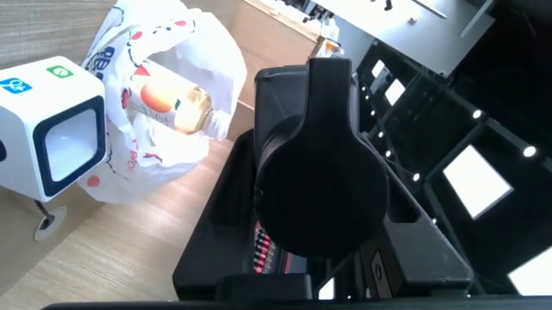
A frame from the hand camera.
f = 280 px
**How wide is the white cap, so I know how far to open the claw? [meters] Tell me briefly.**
Maybe 0.027 m.

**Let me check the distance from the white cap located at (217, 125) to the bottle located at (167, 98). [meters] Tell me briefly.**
Estimated: 0.067 m.

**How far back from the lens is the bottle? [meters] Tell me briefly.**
0.339 m from the camera.

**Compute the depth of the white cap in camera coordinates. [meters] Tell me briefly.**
About 0.358 m from the camera.

